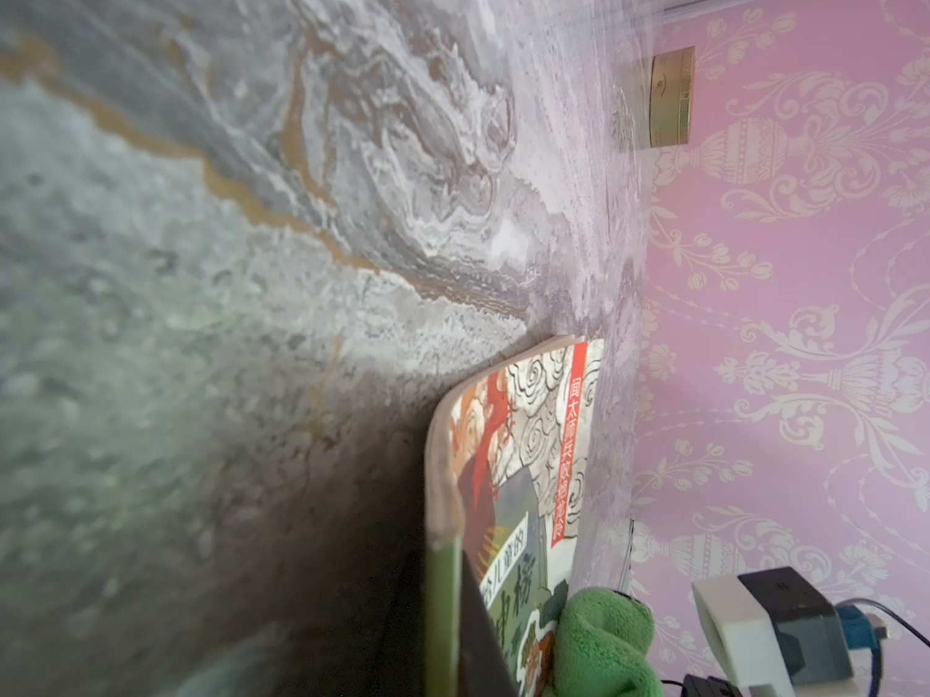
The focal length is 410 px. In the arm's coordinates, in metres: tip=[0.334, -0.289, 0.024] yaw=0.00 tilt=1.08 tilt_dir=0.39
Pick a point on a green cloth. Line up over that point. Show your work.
Green cloth: pixel (606, 677)
Spot straight below the gripper: (406, 555)
Error right in the picture ≈ 0.112 m
Error up in the picture ≈ -0.112 m
Picture right, in the arm's axes = (cos(yaw), sin(yaw)) = (cos(0.00), sin(0.00)) = (1.000, 0.000)
Picture up, in the arm's axes = (-sin(yaw), cos(yaw)) = (0.000, 1.000)
Move = error right × picture right + error up × picture up = 0.112 × (1.000, 0.000) + (-0.112) × (0.000, 1.000) = (0.112, -0.112) m
Goal = tip + move = (0.334, -0.289) + (0.112, -0.112) = (0.446, -0.401) m
Length of the move = √(0.112² + (-0.112)²) = 0.158 m
Lined up before the move (within 0.02 m)? 0.158 ≥ 0.02, so no
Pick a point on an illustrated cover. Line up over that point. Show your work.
Illustrated cover: pixel (512, 424)
Spot straight below the gripper: (406, 555)
Error right in the picture ≈ 0.061 m
Error up in the picture ≈ 0.014 m
Picture right, in the arm's axes = (cos(yaw), sin(yaw)) = (cos(0.00), sin(0.00)) = (1.000, 0.000)
Picture up, in the arm's axes = (-sin(yaw), cos(yaw)) = (0.000, 1.000)
Move = error right × picture right + error up × picture up = 0.061 × (1.000, 0.000) + 0.014 × (0.000, 1.000) = (0.061, 0.014) m
Goal = tip + move = (0.334, -0.289) + (0.061, 0.014) = (0.395, -0.275) m
Length of the move = √(0.061² + 0.014²) = 0.063 m
Lined up before the move (within 0.02 m)? 0.063 ≥ 0.02, so no
